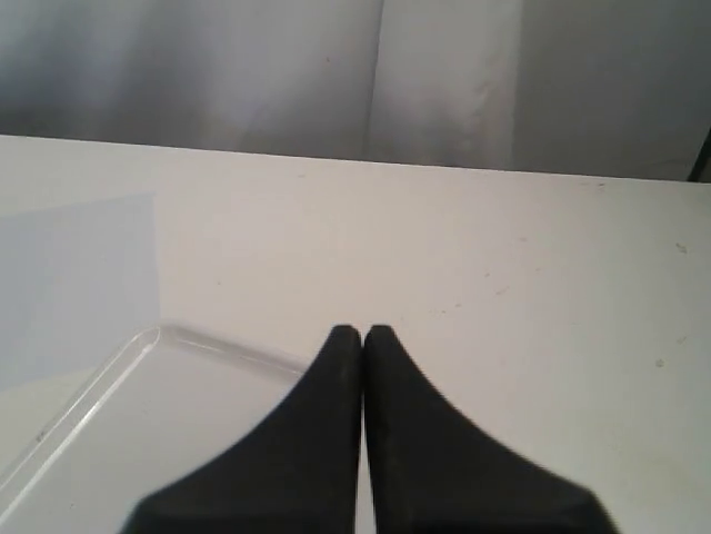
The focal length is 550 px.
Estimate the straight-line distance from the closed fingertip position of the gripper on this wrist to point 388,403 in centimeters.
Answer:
3.9

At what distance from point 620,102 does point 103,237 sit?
2.070ft

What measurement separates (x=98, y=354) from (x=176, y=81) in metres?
0.422

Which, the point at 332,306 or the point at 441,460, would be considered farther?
the point at 332,306

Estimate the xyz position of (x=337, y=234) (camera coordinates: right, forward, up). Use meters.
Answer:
(-0.016, 0.513, 0.009)

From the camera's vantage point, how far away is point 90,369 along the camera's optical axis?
38.8 centimetres

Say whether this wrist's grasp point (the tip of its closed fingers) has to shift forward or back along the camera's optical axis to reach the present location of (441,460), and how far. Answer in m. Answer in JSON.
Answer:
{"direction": "back", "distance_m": 0.055}

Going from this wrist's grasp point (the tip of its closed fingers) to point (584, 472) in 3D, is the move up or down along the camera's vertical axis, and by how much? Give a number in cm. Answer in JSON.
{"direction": "down", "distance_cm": 10.8}

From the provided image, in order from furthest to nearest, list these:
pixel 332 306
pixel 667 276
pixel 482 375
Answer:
pixel 667 276
pixel 332 306
pixel 482 375

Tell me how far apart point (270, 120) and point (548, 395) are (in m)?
0.490

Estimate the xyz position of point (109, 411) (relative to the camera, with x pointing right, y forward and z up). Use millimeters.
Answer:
(-160, 362, -109)

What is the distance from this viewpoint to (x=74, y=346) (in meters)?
0.403

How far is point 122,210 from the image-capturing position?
52.8 centimetres

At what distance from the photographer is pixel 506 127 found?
2.354ft

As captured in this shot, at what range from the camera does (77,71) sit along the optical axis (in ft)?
2.316

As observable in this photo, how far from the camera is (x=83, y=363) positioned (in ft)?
1.286

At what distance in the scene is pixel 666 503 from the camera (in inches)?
12.95

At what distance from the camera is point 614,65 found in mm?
681

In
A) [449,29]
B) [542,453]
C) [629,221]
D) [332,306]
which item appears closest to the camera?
[542,453]

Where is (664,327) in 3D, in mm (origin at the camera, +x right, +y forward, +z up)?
(246, 438, -66)

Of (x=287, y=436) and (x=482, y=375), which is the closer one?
(x=287, y=436)

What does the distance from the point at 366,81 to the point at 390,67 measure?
3.8cm

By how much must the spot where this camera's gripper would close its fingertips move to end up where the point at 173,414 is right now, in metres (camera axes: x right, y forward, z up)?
(-0.120, 0.242, -0.078)

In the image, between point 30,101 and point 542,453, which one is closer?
point 542,453

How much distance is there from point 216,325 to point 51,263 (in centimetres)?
16.5

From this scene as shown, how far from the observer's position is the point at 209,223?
0.519 m

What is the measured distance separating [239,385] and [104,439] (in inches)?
3.44
